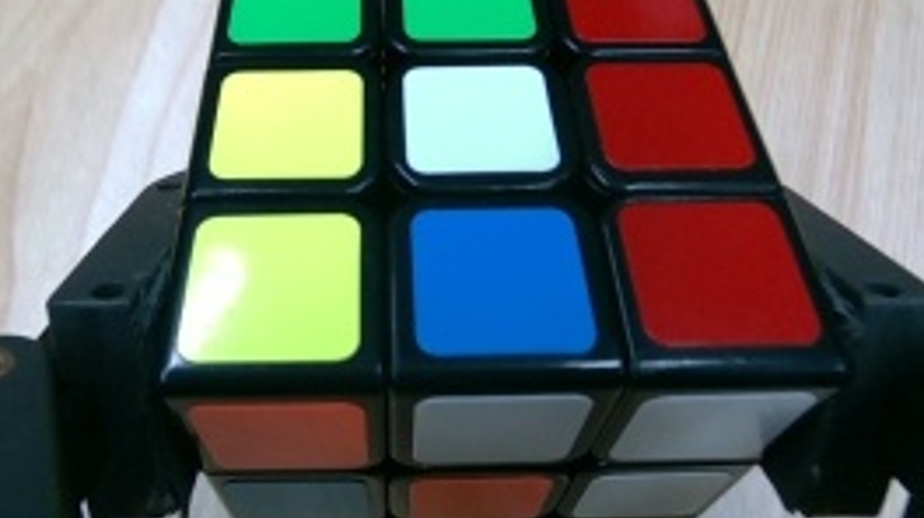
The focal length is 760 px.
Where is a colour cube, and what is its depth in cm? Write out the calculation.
Pixel: (502, 316)
Endpoints: (176, 259), (806, 259)
Span in pixels = 806 − 176 = 630 px
True span ≈ 6.1 cm
Depth = focal length × true span / span in pixels = 760 × 6.1 / 630 = 7.4 cm
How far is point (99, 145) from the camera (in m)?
0.168
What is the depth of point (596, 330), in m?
0.069
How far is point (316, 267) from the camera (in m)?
0.073
